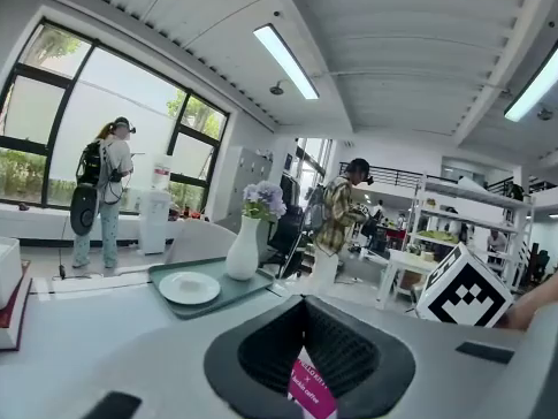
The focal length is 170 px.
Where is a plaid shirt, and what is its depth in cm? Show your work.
Location: (338, 215)
Edge pixels: (333, 253), (348, 181)
Apparent size = √((348 - 333)² + (253 - 181)²) = 74 px
Physical size ≈ 62.4 cm
Distance from the camera = focal length · physical size / apparent size = 170 · 62.4 / 74 = 143.4 cm
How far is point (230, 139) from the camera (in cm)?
314.6
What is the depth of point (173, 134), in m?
2.357
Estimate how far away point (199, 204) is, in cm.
323.3
